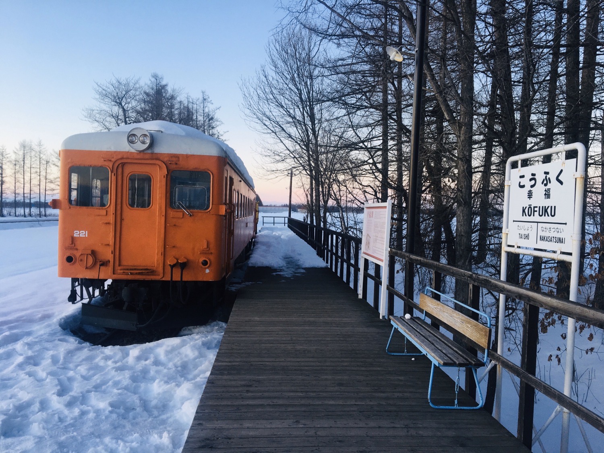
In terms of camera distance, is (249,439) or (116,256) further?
(116,256)

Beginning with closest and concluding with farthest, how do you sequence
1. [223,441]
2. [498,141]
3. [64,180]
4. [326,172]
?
[223,441] < [64,180] < [498,141] < [326,172]

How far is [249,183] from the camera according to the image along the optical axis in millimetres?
13219

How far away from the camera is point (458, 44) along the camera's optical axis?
26.2ft

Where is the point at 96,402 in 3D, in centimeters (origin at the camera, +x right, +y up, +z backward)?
(-202, -173, -400)

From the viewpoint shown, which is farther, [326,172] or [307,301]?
[326,172]

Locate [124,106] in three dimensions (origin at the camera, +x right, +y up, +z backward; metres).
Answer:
(-13.86, 9.34, -31.86)

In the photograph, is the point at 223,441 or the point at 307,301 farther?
the point at 307,301

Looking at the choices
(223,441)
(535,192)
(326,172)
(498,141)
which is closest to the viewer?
(223,441)

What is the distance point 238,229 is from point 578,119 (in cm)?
747

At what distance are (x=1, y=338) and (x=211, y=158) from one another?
13.5ft

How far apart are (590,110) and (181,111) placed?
113 ft

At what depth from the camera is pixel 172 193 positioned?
6.72 metres

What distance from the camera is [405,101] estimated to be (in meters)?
11.2

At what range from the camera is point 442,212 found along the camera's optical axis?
1134 centimetres

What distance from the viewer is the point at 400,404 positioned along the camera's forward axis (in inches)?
137

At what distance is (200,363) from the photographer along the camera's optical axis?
16.9ft

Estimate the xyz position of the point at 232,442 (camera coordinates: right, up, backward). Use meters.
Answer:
(-0.48, -1.50, -2.84)

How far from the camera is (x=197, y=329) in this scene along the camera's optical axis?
7055 millimetres

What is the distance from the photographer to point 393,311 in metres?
6.11

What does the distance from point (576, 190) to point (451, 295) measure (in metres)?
11.7

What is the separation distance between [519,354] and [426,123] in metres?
6.31

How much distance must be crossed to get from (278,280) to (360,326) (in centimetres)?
416
